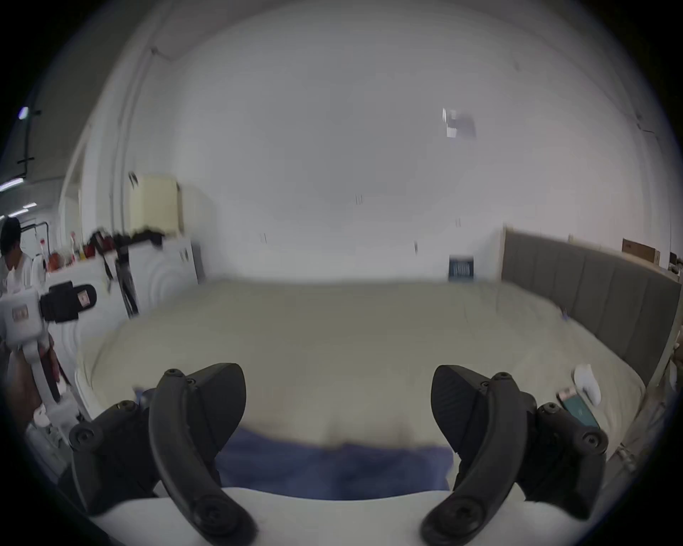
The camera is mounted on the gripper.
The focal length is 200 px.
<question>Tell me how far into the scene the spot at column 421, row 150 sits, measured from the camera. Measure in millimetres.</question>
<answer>About 996 mm</answer>
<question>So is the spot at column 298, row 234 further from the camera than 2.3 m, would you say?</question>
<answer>Nope</answer>
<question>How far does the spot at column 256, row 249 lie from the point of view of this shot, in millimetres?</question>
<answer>About 1299 mm</answer>
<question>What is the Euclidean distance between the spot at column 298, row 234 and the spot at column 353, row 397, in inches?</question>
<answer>About 40.8 in</answer>
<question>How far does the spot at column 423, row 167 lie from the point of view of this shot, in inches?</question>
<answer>About 40.4 in</answer>
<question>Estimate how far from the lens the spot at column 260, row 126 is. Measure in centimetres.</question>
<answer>About 106.5 cm</answer>
